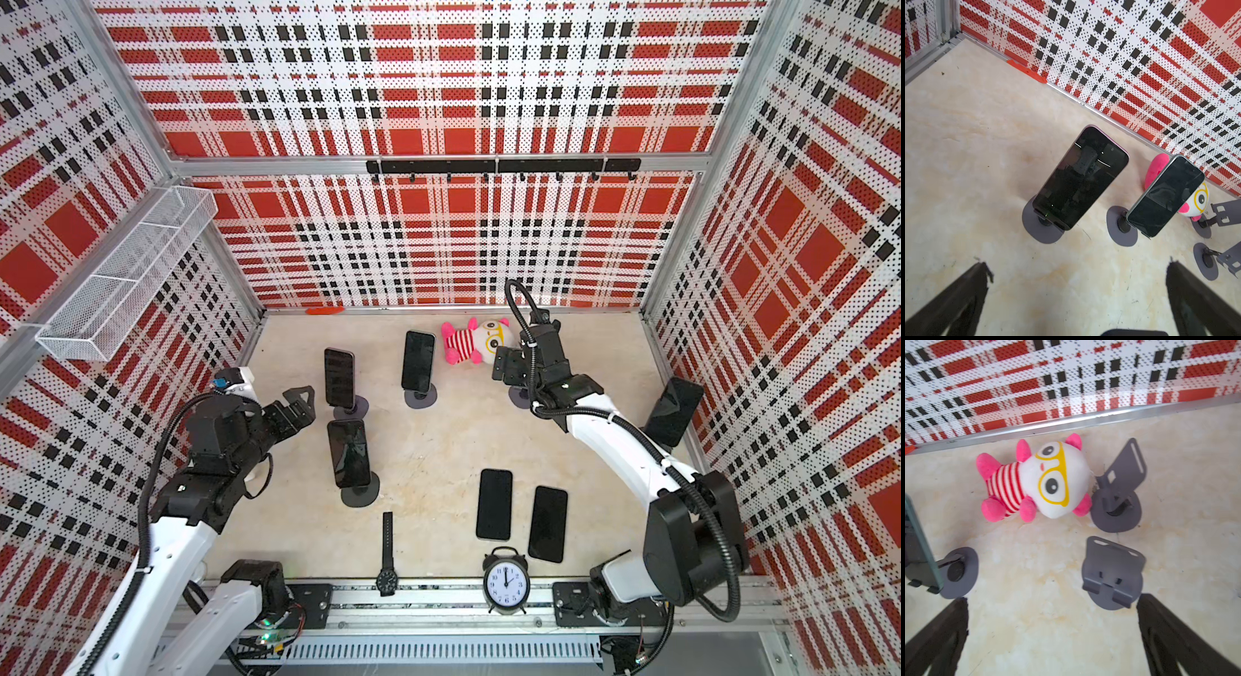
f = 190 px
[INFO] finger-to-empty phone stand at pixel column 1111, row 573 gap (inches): 5.4
